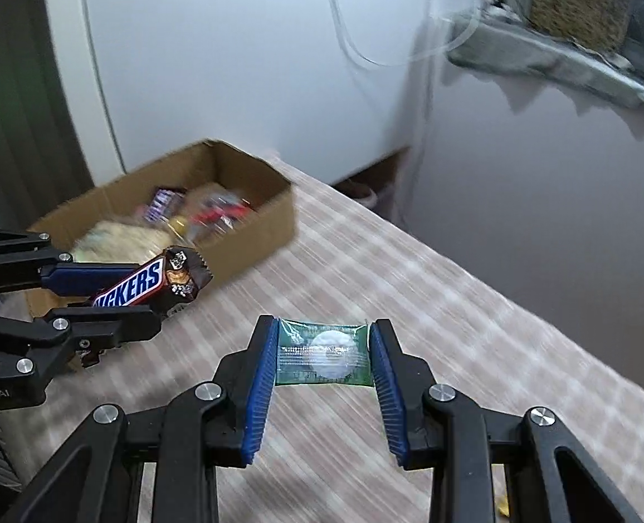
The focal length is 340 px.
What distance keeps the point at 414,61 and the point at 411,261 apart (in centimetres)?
51.4

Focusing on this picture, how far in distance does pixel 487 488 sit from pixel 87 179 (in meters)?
0.422

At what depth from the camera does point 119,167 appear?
330 millimetres

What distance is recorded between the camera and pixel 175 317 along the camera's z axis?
0.894 ft

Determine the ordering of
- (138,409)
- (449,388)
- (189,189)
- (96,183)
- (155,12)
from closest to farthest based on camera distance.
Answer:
(449,388), (138,409), (155,12), (96,183), (189,189)

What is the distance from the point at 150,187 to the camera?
35.4 centimetres

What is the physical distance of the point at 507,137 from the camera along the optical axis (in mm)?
577

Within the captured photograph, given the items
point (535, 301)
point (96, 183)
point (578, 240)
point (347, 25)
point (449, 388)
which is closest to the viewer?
point (449, 388)

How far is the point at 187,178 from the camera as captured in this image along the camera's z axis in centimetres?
38.2

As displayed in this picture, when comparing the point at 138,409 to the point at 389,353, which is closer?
the point at 389,353

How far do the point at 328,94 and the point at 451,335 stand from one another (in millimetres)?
426

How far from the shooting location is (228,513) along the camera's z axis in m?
0.165

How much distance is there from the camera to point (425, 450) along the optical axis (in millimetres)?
65

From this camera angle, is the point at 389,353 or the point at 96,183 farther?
the point at 96,183

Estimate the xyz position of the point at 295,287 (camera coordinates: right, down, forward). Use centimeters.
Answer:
(-2.3, 2.3, 30.1)

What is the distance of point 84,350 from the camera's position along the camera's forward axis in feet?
0.394

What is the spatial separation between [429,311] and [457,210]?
55.7 centimetres

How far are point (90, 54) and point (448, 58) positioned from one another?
2.052 ft

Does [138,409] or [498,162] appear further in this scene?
[498,162]

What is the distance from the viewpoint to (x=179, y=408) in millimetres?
69

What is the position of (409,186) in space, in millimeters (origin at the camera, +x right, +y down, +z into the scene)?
(223, -189, 841)

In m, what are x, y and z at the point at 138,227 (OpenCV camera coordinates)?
(-0.177, -0.031, 0.298)

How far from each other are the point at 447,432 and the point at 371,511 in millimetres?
158
